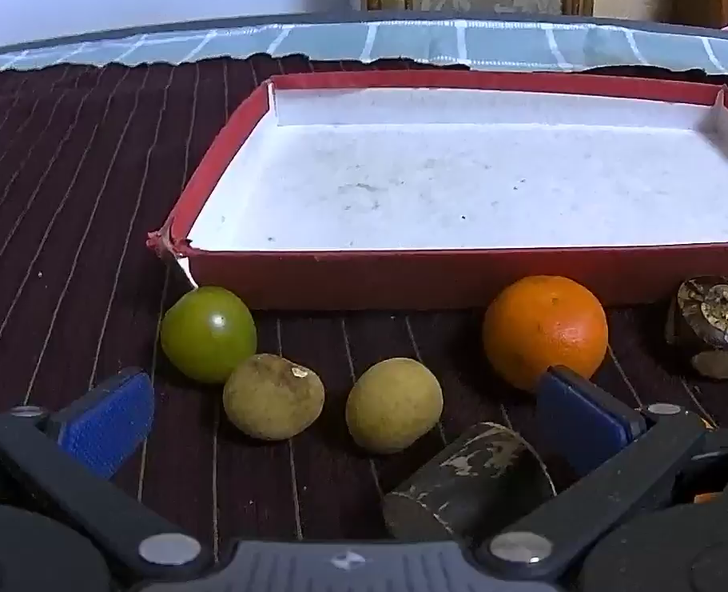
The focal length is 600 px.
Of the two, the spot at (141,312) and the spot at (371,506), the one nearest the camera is the spot at (371,506).
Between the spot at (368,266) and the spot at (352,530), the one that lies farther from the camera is the spot at (368,266).
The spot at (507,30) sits 552 mm from the camera.
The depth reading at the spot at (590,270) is 207 mm.
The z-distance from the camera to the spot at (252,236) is 273 mm.
